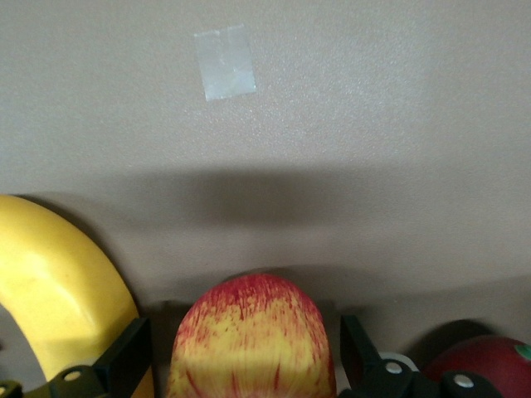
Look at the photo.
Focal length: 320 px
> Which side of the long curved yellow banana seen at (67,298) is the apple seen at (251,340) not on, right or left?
left
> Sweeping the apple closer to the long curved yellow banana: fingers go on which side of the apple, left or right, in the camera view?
right
